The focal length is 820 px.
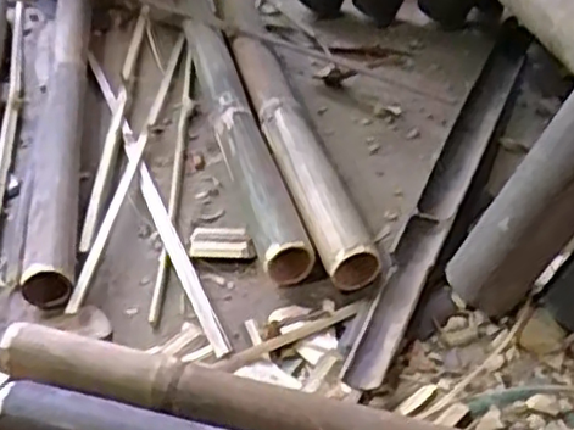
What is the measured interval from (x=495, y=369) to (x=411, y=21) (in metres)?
0.641

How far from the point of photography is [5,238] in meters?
0.825

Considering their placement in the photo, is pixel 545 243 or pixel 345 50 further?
pixel 345 50

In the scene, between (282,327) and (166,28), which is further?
(166,28)

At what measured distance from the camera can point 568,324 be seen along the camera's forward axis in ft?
2.369

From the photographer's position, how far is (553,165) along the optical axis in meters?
0.669

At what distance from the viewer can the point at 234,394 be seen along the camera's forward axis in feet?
2.022

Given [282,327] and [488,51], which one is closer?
[282,327]

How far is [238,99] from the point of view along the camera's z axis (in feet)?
3.086

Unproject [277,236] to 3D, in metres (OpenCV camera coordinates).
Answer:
(-0.009, 0.020, 0.757)

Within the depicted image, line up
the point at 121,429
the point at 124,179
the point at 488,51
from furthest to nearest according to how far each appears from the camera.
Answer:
the point at 488,51
the point at 124,179
the point at 121,429

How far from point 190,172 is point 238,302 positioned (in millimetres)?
204

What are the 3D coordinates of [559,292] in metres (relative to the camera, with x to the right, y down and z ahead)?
(0.241, 0.069, 0.731)

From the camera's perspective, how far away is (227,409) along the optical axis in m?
0.608

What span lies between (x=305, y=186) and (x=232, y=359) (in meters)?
0.208

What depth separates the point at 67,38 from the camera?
1049mm

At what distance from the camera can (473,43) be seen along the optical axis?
1133mm

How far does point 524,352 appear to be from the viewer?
2.355ft

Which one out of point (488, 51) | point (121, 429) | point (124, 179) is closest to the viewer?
point (121, 429)

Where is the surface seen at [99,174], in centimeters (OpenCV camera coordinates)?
(-20.7, -4.4, 90.1)

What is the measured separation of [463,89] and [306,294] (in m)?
0.395

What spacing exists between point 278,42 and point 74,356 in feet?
1.962

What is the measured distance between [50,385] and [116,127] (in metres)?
0.425
